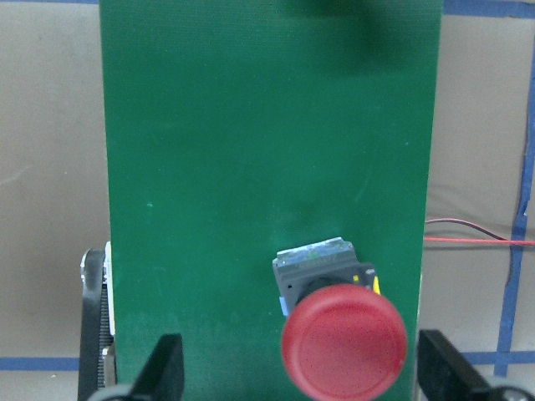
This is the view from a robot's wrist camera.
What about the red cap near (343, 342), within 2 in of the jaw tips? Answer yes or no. Yes.
